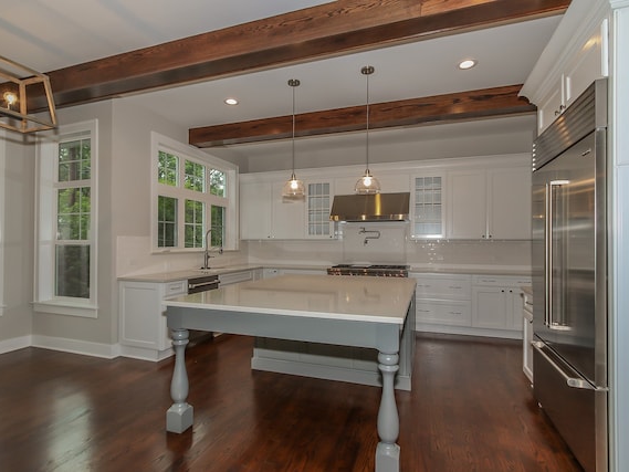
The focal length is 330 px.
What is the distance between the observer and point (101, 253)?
358cm

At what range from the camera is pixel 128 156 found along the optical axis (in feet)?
12.3

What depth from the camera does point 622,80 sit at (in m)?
1.57

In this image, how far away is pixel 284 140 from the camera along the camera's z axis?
5.07m

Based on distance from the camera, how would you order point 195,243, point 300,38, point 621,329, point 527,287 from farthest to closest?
point 195,243
point 527,287
point 300,38
point 621,329

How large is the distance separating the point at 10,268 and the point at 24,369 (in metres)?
1.27

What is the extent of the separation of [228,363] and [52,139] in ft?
10.8

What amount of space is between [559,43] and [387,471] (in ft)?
8.96

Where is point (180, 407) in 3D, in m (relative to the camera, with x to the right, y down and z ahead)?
(-0.87, 1.11, 2.16)

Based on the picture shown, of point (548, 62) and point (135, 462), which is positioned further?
point (548, 62)

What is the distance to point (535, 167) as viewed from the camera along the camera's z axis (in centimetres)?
247

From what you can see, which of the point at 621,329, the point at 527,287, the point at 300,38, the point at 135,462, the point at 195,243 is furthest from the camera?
the point at 195,243

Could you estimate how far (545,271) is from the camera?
214 cm

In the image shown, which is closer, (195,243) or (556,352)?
(556,352)

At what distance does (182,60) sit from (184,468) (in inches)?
108

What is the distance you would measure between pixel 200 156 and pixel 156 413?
3.56 metres

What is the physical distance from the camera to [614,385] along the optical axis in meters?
1.57

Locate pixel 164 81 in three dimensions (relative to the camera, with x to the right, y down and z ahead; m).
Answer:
(-1.27, -1.31, 2.82)

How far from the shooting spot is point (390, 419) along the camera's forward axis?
1.74 metres

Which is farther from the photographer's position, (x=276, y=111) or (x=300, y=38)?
(x=276, y=111)

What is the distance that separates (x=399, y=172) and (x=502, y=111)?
1.76 meters

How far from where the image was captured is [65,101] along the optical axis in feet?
10.6

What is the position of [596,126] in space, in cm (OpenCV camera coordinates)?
(137, -53, 163)
